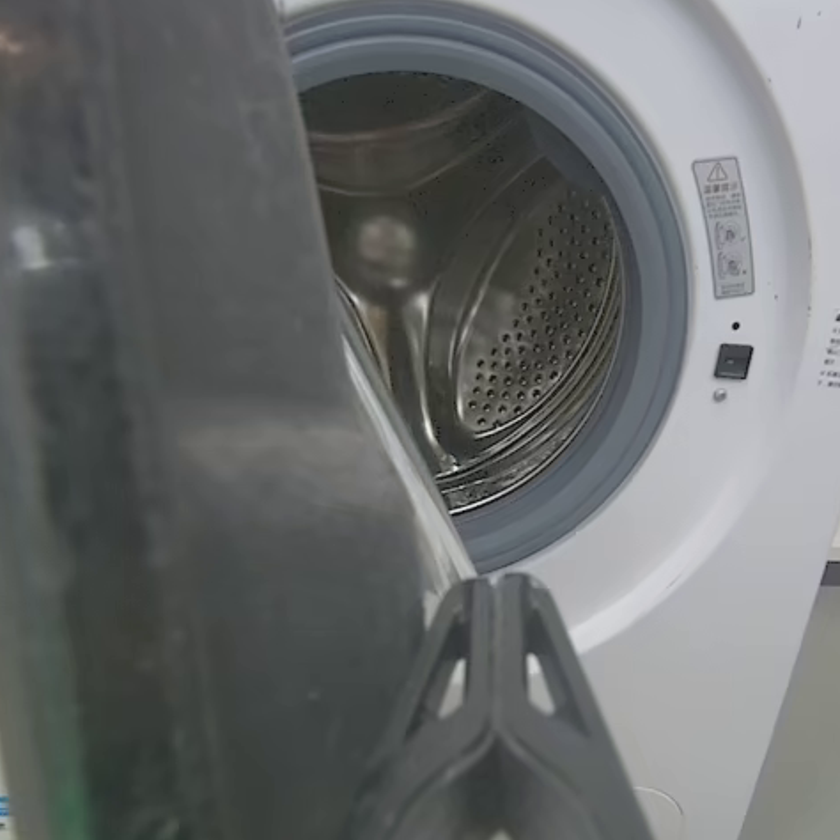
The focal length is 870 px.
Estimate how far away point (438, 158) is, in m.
0.833
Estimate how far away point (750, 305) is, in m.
0.545
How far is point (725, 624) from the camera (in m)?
0.632
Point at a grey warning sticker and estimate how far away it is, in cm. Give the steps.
Location: (720, 169)
Edge pixels: (714, 157), (739, 297)
Span in pixels = sqrt((739 - 714)^2 + (297 - 157)^2) = 142 px
Physical span: about 8.3 cm
Depth = focal length * physical span / span in pixels = 870 * 8.3 / 142 = 50.9 cm
